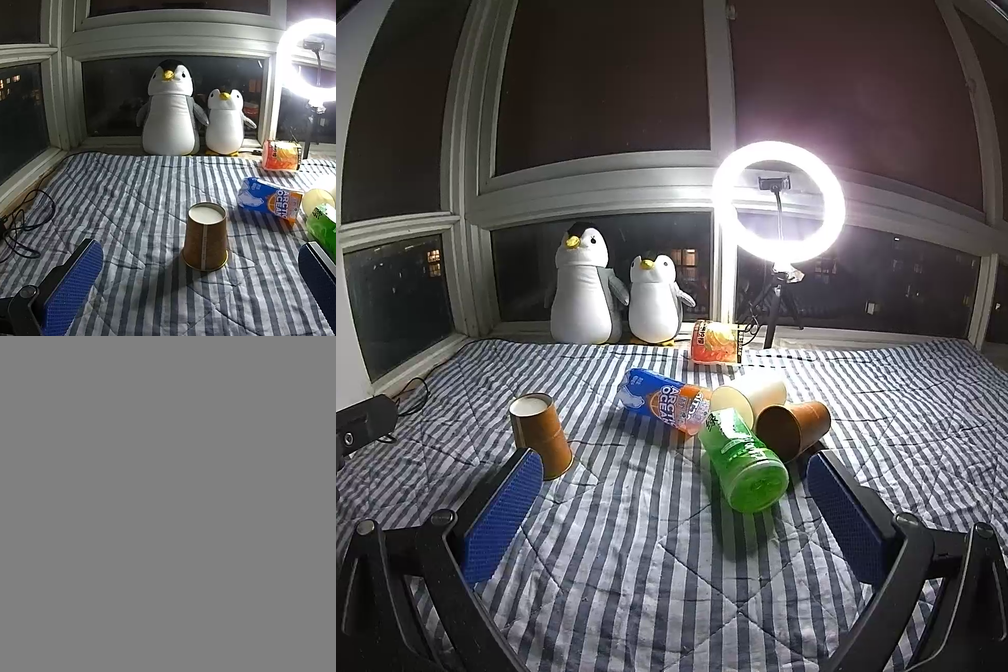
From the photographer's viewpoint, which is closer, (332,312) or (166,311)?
(332,312)

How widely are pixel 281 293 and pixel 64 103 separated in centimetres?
85.1

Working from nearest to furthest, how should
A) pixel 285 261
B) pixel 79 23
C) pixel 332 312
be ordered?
pixel 332 312, pixel 285 261, pixel 79 23

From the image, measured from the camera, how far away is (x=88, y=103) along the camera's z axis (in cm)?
85.0

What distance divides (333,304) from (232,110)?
2.206ft

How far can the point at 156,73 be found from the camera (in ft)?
2.19

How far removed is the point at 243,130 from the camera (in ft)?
2.36

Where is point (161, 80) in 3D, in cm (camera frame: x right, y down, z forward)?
(-2.4, -25.0, 65.4)

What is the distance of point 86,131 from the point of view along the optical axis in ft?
2.94

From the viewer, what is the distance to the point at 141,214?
1.543ft

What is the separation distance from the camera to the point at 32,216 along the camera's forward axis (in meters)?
0.47

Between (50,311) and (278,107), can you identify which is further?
(278,107)

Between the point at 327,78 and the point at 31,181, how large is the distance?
101.7 centimetres

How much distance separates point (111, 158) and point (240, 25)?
1.859 feet

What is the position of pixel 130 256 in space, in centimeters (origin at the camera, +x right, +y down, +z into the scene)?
(-6.5, 14.4, 36.9)

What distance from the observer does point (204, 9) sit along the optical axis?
0.61 meters

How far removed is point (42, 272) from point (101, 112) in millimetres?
654

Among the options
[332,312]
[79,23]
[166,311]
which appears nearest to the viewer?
[332,312]

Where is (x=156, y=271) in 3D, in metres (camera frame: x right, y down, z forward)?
(-0.021, 0.156, 0.339)

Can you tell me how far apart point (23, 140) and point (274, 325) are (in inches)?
31.49

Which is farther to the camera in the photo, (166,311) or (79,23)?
(79,23)

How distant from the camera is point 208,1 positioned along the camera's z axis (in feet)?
2.01

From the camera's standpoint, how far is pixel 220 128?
70.5cm
